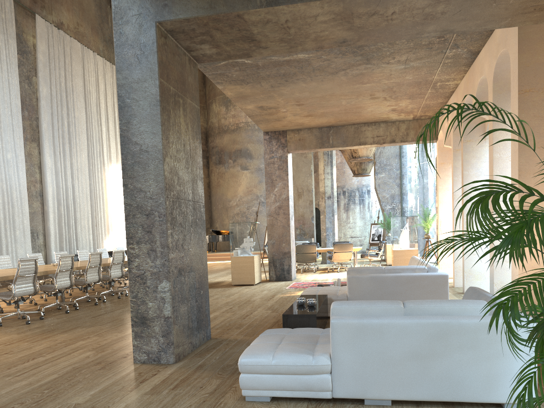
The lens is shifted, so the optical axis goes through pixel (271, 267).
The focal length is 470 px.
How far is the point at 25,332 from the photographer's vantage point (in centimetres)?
652

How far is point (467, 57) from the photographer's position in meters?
7.25

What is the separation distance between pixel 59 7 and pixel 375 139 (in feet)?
42.5

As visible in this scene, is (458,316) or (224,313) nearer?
(458,316)

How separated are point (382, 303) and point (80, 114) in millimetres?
17210

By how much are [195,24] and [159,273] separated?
2.41m

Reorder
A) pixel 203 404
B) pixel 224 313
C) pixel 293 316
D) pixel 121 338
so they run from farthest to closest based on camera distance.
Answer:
pixel 224 313, pixel 121 338, pixel 293 316, pixel 203 404

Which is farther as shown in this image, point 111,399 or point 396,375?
point 111,399

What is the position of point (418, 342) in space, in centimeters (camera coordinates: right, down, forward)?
(100, 52, 320)

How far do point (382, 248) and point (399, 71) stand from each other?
7323mm

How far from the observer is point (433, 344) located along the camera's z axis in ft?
10.5

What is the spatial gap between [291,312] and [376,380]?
1949 mm

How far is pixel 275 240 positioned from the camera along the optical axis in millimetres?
12136

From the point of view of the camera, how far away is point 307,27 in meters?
4.61

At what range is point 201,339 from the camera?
5.35 m

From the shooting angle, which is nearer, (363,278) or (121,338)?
(121,338)

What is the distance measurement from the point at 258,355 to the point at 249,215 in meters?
22.8

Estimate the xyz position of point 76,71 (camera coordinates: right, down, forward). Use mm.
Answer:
(-7225, -7241, 17277)

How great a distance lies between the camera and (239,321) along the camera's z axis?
6762 millimetres

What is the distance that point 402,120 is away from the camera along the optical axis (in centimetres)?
1130

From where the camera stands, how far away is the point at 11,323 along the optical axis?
7306 millimetres

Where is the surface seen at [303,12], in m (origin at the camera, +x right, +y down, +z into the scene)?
(0.29, -2.34, 4.29)

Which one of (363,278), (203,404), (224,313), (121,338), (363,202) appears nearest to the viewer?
(203,404)
